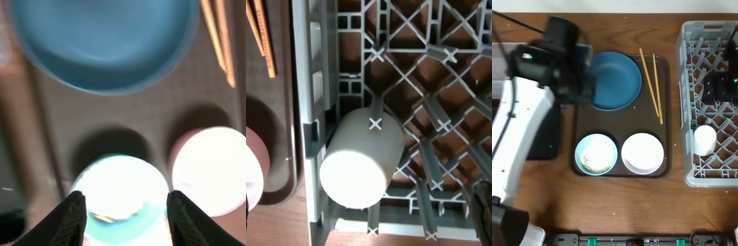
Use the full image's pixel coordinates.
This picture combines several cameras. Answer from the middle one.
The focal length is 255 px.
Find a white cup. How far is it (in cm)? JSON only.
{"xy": [357, 159], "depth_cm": 20.7}
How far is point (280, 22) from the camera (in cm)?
27.4
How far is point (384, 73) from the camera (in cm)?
27.6
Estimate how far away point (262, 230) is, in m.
0.367
